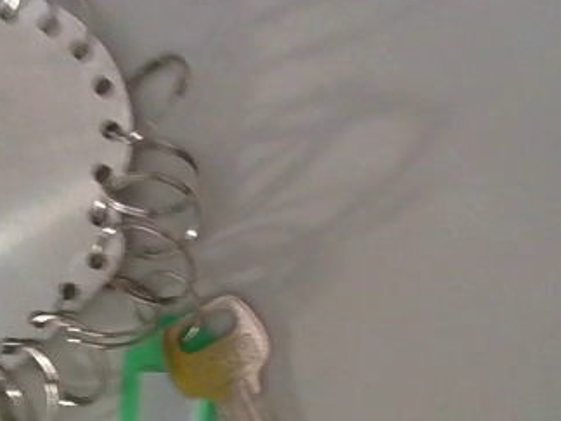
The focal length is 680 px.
10cm — is point (90,40) closer than that to the camera? True or false?
=> false
camera to point (497,378) distance pls
=> approximately 17cm
What distance is there between point (258,305) and point (478,26)?
=> approximately 8cm
